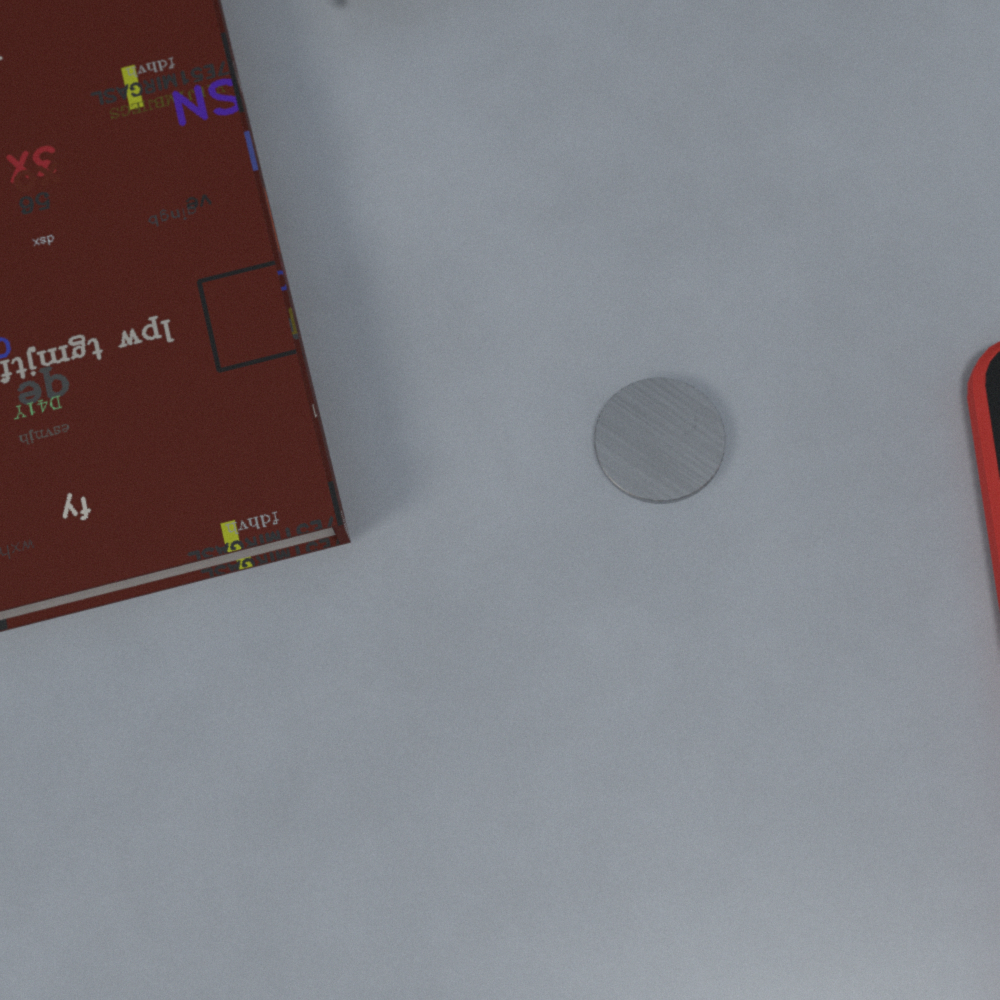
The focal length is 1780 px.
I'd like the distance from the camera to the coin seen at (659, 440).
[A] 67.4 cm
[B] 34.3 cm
B
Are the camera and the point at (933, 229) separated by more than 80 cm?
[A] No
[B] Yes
A
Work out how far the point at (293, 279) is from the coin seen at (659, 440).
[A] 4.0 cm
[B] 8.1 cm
B
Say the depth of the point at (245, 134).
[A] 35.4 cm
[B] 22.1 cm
A
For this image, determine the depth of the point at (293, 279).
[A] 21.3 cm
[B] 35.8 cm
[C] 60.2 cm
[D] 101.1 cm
B
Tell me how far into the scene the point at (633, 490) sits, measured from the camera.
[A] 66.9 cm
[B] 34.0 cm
B
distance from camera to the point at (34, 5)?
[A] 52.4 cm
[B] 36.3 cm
B
